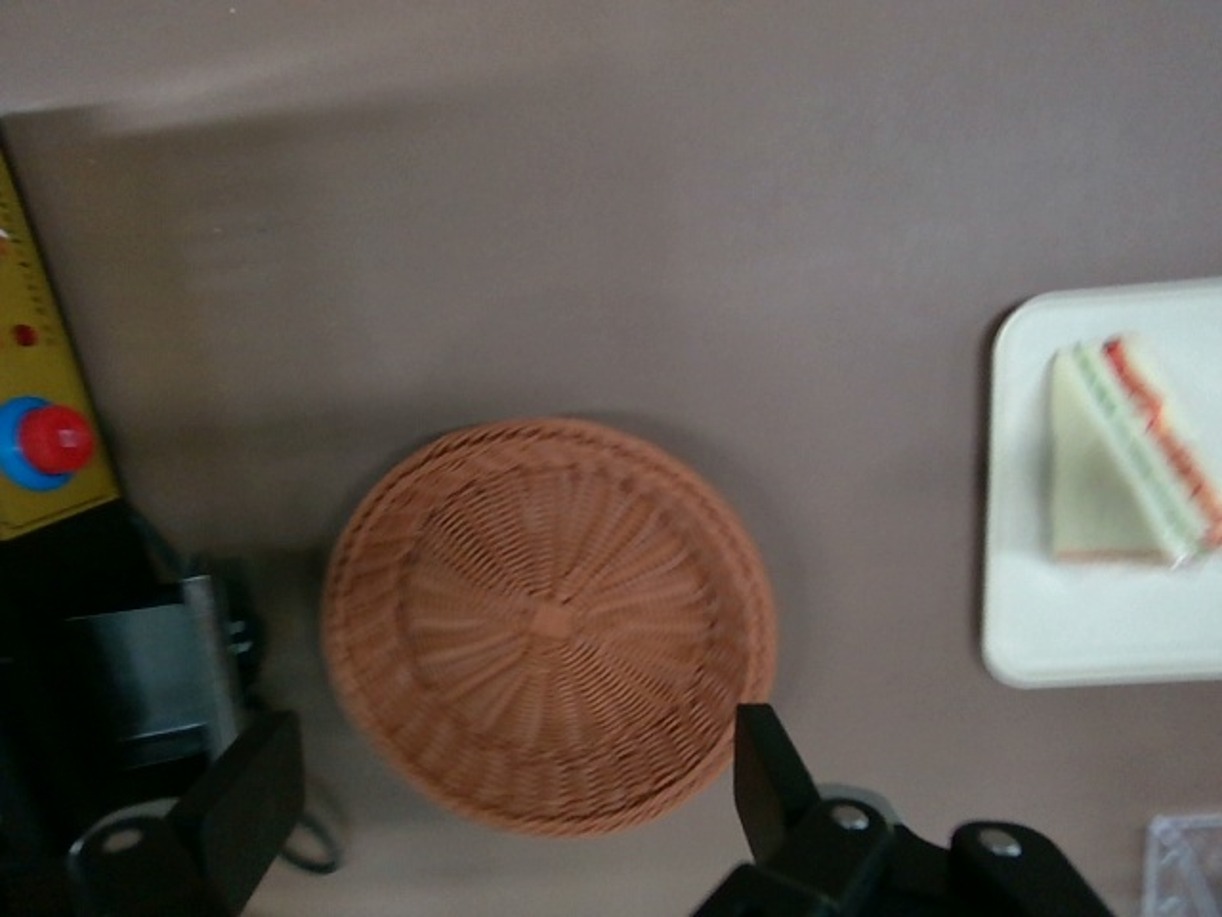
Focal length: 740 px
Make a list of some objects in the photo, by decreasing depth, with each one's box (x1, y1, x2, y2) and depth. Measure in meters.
brown wicker basket: [323, 418, 775, 835]; 0.521 m
white square plate: [983, 279, 1222, 688]; 0.511 m
yellow control box: [0, 149, 118, 541]; 0.447 m
sandwich wedge: [1050, 334, 1222, 565]; 0.415 m

